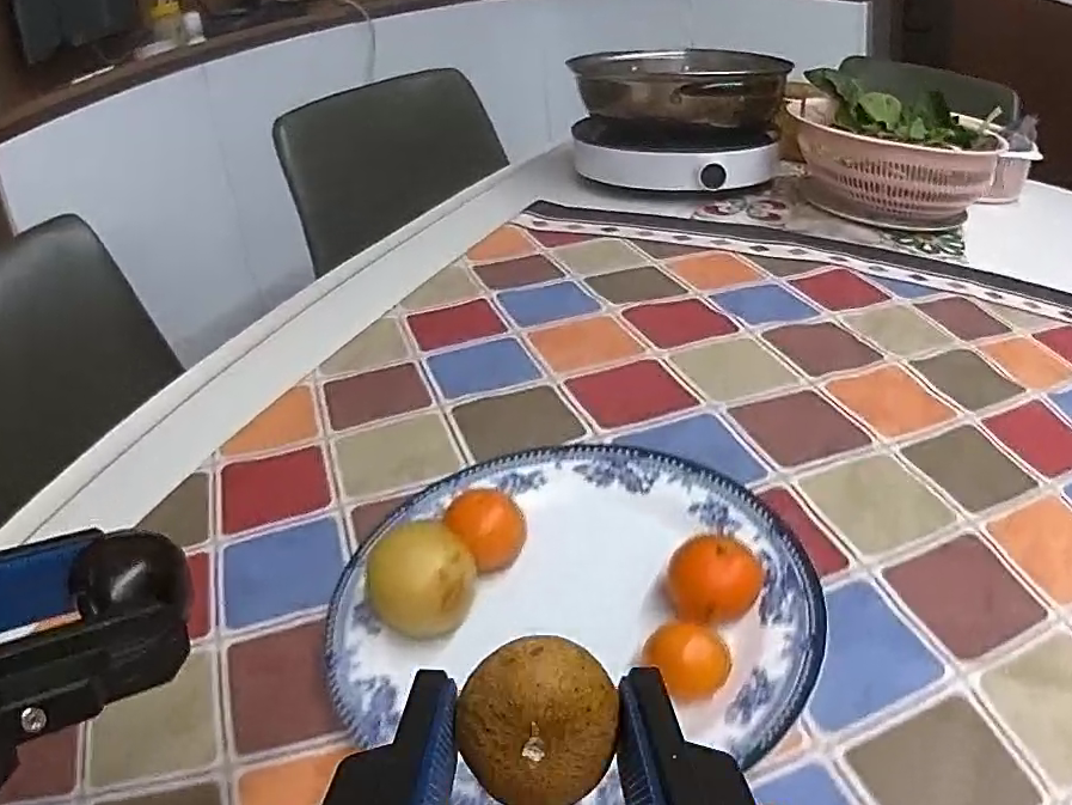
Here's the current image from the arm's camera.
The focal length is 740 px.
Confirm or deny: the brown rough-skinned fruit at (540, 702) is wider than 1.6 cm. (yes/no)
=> yes
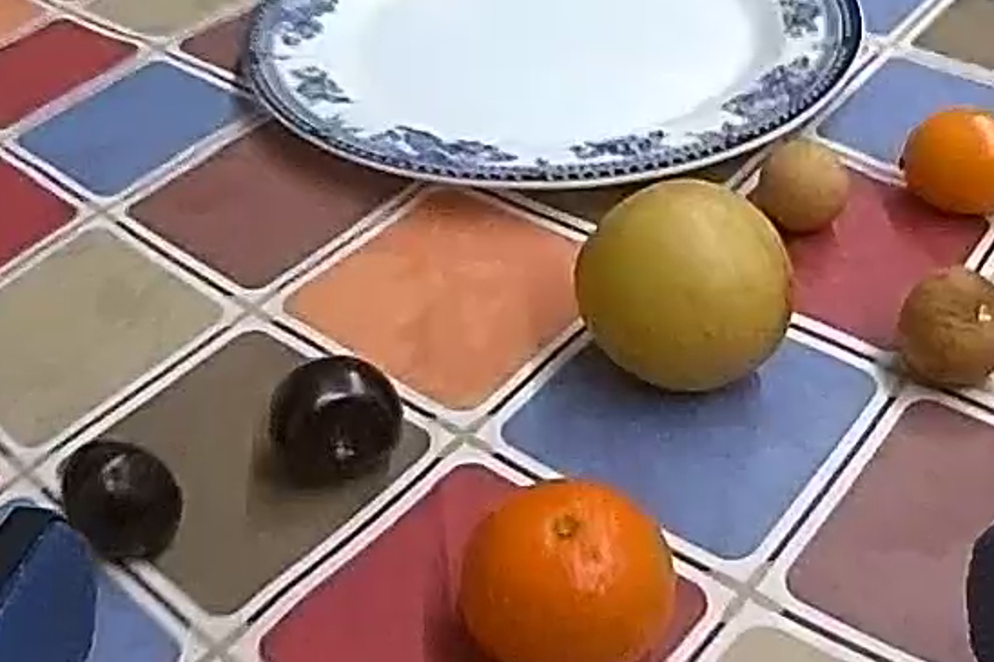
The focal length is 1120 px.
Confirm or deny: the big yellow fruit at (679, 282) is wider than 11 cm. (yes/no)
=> no
